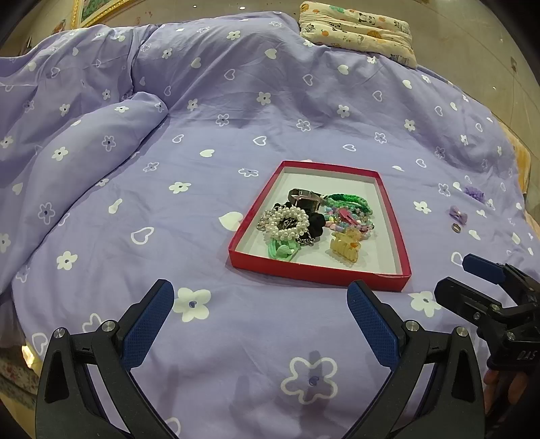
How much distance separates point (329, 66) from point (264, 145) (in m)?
0.353

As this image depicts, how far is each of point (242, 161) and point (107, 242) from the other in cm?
32.6

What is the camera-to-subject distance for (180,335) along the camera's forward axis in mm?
170

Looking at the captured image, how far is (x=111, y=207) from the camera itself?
0.328 metres

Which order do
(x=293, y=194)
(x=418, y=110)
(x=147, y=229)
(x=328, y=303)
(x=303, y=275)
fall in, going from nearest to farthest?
(x=328, y=303)
(x=303, y=275)
(x=147, y=229)
(x=293, y=194)
(x=418, y=110)

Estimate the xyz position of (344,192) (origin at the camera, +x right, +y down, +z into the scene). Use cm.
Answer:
(16.0, -5.8, 37.5)

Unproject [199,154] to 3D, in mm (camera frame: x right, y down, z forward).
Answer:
(-151, -169, 484)

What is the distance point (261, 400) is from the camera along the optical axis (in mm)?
112

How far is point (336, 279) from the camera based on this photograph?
0.202 m

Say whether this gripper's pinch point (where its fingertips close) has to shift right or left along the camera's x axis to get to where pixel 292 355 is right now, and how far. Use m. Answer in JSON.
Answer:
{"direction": "right", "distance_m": 0.025}

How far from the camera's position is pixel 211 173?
1.372ft

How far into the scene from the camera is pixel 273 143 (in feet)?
1.677

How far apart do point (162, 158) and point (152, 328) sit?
1.635ft

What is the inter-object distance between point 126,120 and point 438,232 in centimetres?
78.1

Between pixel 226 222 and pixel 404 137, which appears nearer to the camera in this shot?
pixel 226 222

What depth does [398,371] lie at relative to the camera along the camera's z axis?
1.66 inches

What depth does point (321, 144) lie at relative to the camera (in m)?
0.508

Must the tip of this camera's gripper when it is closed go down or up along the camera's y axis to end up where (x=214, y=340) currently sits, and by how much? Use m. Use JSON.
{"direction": "down", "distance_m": 0.073}

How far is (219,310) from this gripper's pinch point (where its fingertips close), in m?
0.091

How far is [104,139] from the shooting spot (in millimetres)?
390

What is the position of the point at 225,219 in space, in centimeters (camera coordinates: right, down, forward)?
(-5.1, -0.5, 30.9)

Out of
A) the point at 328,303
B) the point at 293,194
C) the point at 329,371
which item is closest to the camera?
the point at 329,371

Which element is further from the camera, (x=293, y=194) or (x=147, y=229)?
(x=293, y=194)

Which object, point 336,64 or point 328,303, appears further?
point 336,64

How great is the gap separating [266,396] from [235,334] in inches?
2.64

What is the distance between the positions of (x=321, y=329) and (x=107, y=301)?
0.237 m

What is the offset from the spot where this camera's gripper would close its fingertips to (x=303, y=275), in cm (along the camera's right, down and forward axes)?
(4.6, 2.1, 8.4)
